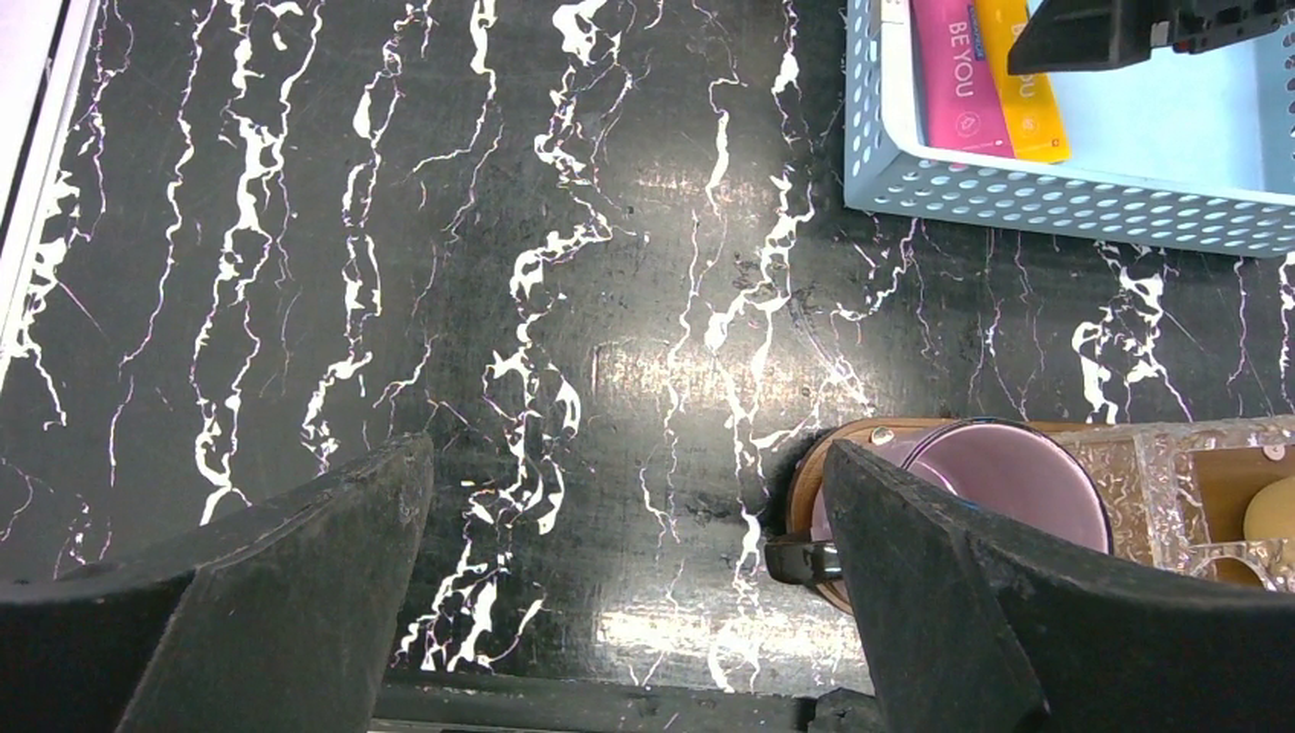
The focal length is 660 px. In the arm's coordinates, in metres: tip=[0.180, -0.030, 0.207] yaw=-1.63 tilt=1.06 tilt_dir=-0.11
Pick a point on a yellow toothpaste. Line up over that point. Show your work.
Yellow toothpaste: pixel (1031, 113)
Where the gripper would land: (594, 473)
Offset right in the picture ≈ 0.250 m
Offset up in the picture ≈ 0.207 m
Picture right, in the arm's axes = (cos(yaw), sin(yaw)) = (cos(-1.63), sin(-1.63)) = (-0.059, -0.998)
Picture up, in the arm's axes = (-sin(yaw), cos(yaw)) = (0.998, -0.059)
Move = offset right × picture right + offset up × picture up = 0.250 × (-0.059, -0.998) + 0.207 × (0.998, -0.059) = (0.192, -0.262) m
Goal = tip + move = (0.180, -0.030) + (0.192, -0.262) = (0.372, -0.292) m
Length of the move = √(0.192² + (-0.262)²) = 0.325 m
Lined up to begin with (within 0.02 m)? 0.325 ≥ 0.02, so no
